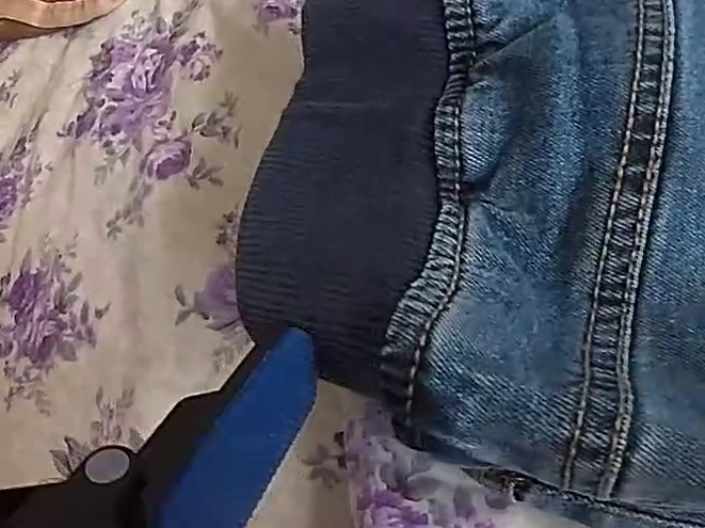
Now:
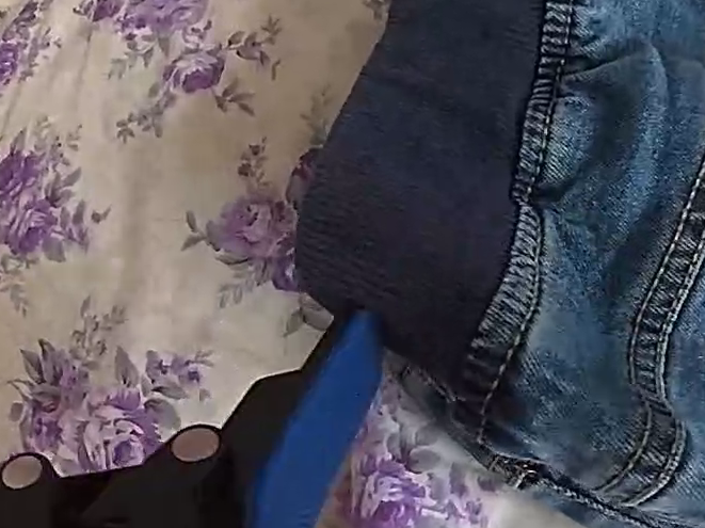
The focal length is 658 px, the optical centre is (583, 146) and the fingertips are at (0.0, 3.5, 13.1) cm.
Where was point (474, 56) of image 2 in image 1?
[383, 71]
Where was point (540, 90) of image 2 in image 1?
[452, 85]
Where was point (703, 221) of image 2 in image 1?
[642, 173]
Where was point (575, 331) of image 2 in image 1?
[503, 320]
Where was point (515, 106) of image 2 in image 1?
[427, 107]
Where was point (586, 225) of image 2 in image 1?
[522, 208]
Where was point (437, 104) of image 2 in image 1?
[354, 125]
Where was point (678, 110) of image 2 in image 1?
[590, 65]
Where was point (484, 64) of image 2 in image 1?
[395, 76]
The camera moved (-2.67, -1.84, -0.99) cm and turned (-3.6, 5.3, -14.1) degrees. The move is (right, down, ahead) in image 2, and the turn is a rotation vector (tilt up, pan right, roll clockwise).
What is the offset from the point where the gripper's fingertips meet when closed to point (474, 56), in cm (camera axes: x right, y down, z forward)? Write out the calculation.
Same point in image 1: (383, 71)
Lens distortion: small
Corrected for the turn = (383, 71) rotated by (3.6, -5.3, 14.1) degrees = (343, -30)
Parallax in x = 343 - 474 = -131 px
Pixels from centre = 343 - 583 = -240 px
Depth = (focal length × move right - pixels from centre × move ahead) / parallax = (658 × (-2.67) - (-240) × (-0.99)) / (-131) = (-1756.86 - 237.6) / (-131) = -1994.46 / (-131) = 15.2 cm
Right of the camera = (x - centre x) × depth / focal length = (474 - 583) × 15.2 / 658 = -2.5 cm
Down from the camera = (y - centre y) × depth / focal length = (56 - 146) × 15.2 / 658 = -2.1 cm
From the fingertips = (right, down, depth) - fingertips = (-2.5, -2.1, 15.2) - (0.0, 3.5, 13.1) = (-2.5, -5.6, 2.1) cm
Between the fingers? no
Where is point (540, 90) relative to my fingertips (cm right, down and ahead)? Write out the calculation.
Same point in image 1: (452, 85)
Lens distortion: small
Corrected for the turn = (452, 85) rotated by (3.6, -5.3, 14.1) degrees = (411, 3)
Parallax in x = 411 - 540 = -129 px
Pixels from centre = 411 - 583 = -172 px
Depth = (focal length × move right - pixels from centre × move ahead) / parallax = (658 × (-2.67) - (-172) × (-0.99)) / (-129) = (-1756.86 - 170.28) / (-129) = -1927.14 / (-129) = 14.9 cm
Right of the camera = (x - centre x) × depth / focal length = (540 - 583) × 14.9 / 658 = -1.0 cm
Down from the camera = (y - centre y) × depth / focal length = (90 - 146) × 14.9 / 658 = -1.3 cm
From the fingertips = (right, down, depth) - fingertips = (-1.0, -1.3, 14.9) - (0.0, 3.5, 13.1) = (-1.0, -4.8, 1.8) cm
Between the fingers? no
